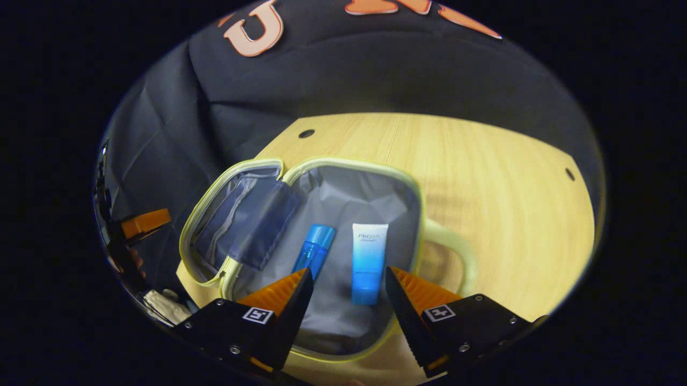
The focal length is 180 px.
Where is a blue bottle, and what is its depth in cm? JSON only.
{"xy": [313, 252], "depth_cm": 23.1}
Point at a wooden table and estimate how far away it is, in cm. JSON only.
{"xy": [483, 171], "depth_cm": 24.7}
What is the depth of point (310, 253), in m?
0.230
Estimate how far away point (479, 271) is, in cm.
16.9
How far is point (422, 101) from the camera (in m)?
0.387
